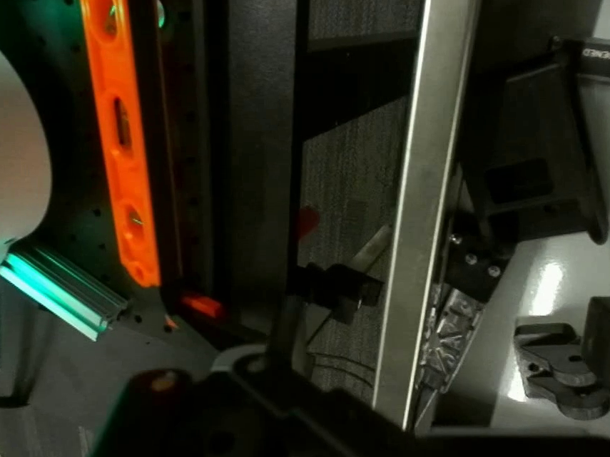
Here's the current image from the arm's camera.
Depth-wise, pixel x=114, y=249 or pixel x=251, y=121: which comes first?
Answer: pixel x=251, y=121
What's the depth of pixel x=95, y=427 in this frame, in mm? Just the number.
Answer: 486
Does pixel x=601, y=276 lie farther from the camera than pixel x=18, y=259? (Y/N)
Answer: N
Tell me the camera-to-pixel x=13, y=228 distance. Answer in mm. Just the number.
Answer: 335
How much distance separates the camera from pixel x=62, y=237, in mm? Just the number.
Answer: 381
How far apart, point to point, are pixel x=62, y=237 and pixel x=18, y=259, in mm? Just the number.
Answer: 31
